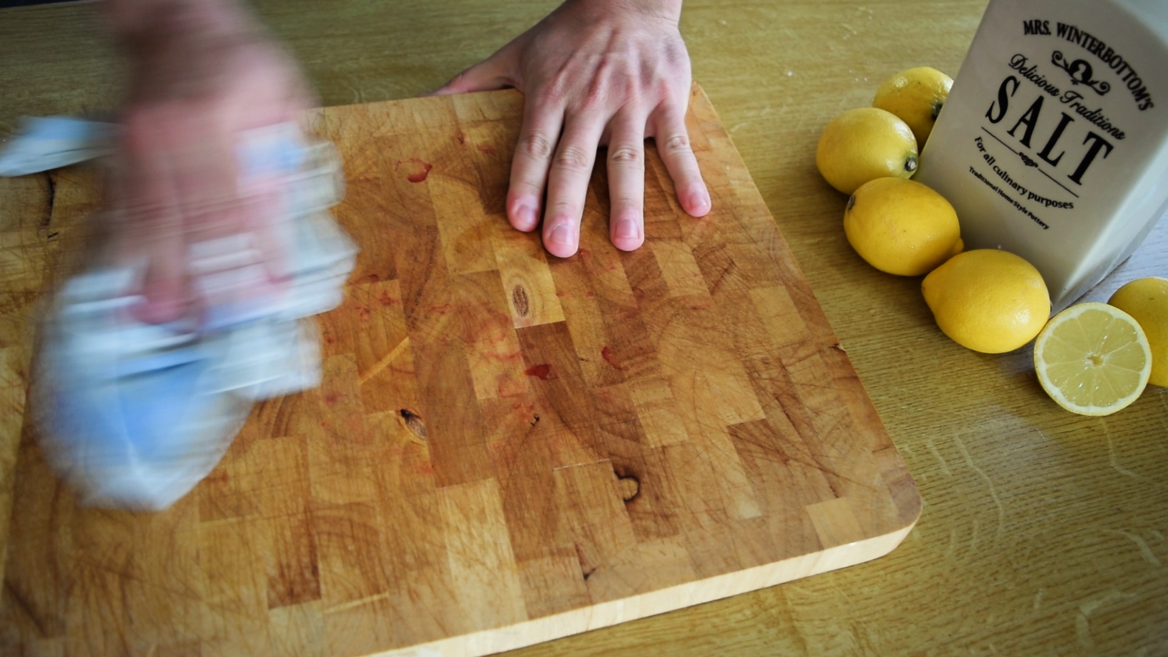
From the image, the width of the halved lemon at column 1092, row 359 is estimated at 5.9 centimetres.
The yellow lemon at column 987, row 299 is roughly 5.4 centimetres across.
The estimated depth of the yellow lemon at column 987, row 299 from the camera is 63.5 centimetres.
